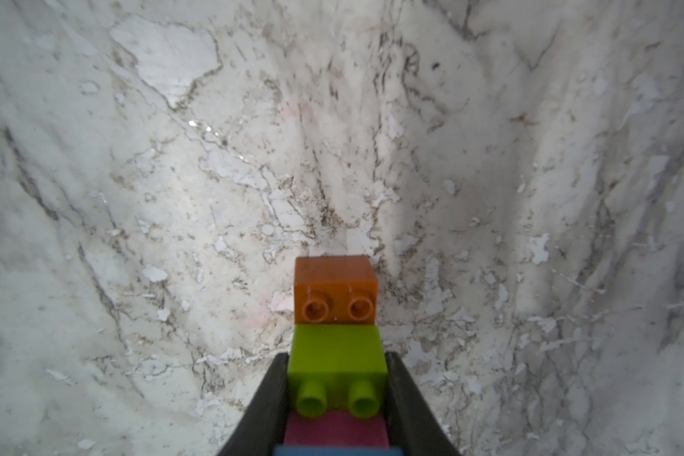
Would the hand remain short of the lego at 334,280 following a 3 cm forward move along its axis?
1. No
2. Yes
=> 1. No
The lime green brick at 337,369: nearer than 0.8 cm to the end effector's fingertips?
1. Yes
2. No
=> 2. No
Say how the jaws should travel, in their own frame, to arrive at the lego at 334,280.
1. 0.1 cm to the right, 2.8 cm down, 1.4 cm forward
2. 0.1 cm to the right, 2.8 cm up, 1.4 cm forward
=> 2. 0.1 cm to the right, 2.8 cm up, 1.4 cm forward
